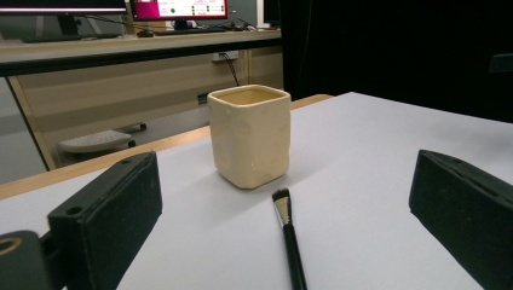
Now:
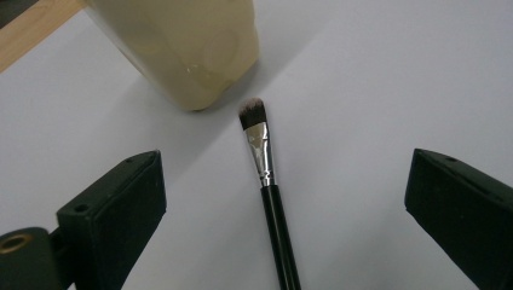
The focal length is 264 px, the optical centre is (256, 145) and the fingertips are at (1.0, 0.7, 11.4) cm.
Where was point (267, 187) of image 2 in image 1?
[287, 226]
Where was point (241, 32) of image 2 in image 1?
[282, 148]
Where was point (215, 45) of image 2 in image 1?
[268, 148]
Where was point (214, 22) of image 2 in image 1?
[271, 136]
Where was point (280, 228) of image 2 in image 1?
[295, 249]
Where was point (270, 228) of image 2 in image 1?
[288, 248]
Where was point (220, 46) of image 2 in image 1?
[270, 150]
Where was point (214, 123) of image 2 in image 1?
[255, 198]
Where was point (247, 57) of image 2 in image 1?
[282, 166]
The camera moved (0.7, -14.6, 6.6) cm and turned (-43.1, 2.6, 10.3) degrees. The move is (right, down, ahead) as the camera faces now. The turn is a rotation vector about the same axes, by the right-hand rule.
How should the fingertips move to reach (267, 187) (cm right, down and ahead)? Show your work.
In image 1: (287, 226)
Lens distortion: small
Corrected for the turn = (287, 226) rotated by (43.1, -2.6, -10.3) degrees = (272, 11)
Disparity in y = 11 - 187 = -176 px
Pixels from centre = 11 - 145 = -134 px
Depth = (focal length * move down - pixels from centre * move ahead) / disparity = (264 * (-14.6) - (-134) * 6.6) / (-176) = (-3854.4 - (-884.4)) / (-176) = -2970 / (-176) = 16.9 cm
Right of the camera = (x - centre x) * depth / focal length = (267 - 256) * 16.9 / 264 = 0.7 cm
Down from the camera = (y - centre y) * depth / focal length = (187 - 145) * 16.9 / 264 = 2.7 cm
From the fingertips = (right, down, depth) - fingertips = (0.7, 2.7, 16.9) - (1.0, 0.7, 11.4) = (-0.3, 2.0, 5.5) cm
Between the fingers? no
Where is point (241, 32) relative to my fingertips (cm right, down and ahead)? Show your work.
In image 1: (282, 148)
Lens distortion: small
Corrected for the turn = (282, 148) rotated by (43.1, -2.6, -10.3) degrees = (254, -101)
Disparity in y = -101 - 32 = -133 px
Pixels from centre = -101 - 145 = -246 px
Depth = (focal length * move down - pixels from centre * move ahead) / disparity = (264 * (-14.6) - (-246) * 6.6) / (-133) = (-3854.4 - (-1623.6)) / (-133) = -2230.8 / (-133) = 16.8 cm
Right of the camera = (x - centre x) * depth / focal length = (241 - 256) * 16.8 / 264 = -1.0 cm
Down from the camera = (y - centre y) * depth / focal length = (32 - 145) * 16.8 / 264 = -7.2 cm
From the fingertips = (right, down, depth) - fingertips = (-1.0, -7.2, 16.8) - (1.0, 0.7, 11.4) = (-2.0, -7.9, 5.4) cm
Between the fingers? no
